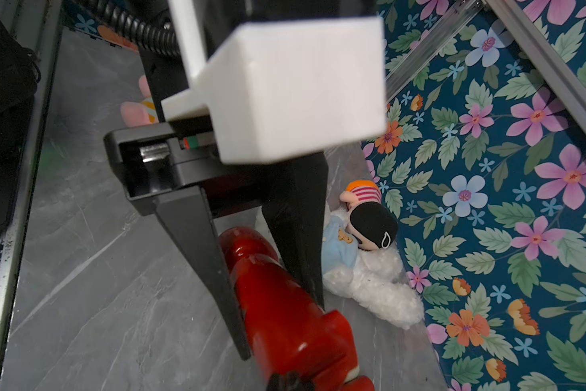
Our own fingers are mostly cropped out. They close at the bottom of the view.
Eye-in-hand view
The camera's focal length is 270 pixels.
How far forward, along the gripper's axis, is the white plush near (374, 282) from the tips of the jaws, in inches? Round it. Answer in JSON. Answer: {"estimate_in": 12}
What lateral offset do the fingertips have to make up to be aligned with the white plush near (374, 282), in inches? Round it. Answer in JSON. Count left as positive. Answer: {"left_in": -6}
